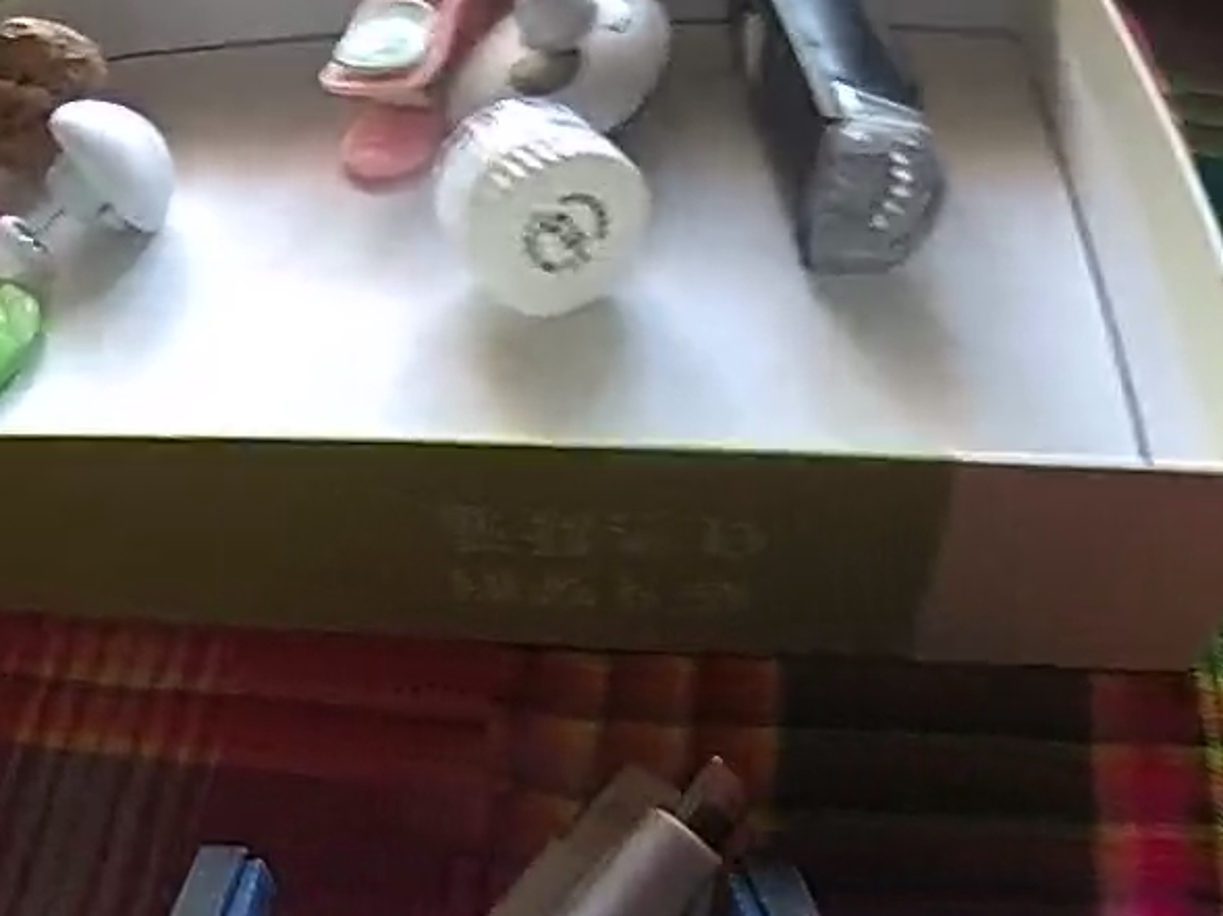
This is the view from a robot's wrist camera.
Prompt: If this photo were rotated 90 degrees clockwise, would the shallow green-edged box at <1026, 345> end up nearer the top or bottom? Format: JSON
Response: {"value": "bottom"}

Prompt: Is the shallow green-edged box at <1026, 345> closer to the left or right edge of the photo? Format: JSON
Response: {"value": "right"}

